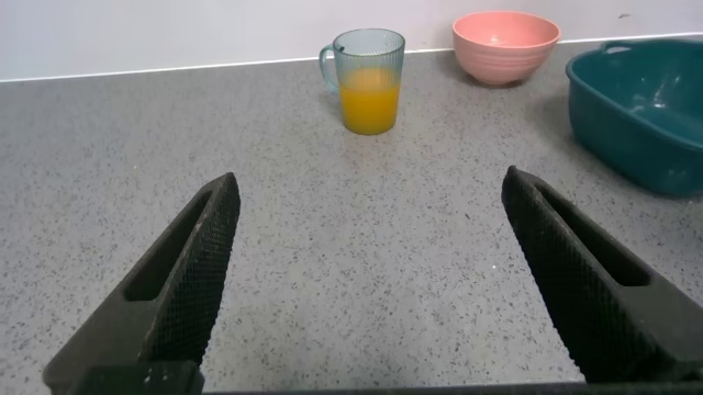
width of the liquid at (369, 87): 6.8 centimetres.
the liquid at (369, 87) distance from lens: 41.0 centimetres.
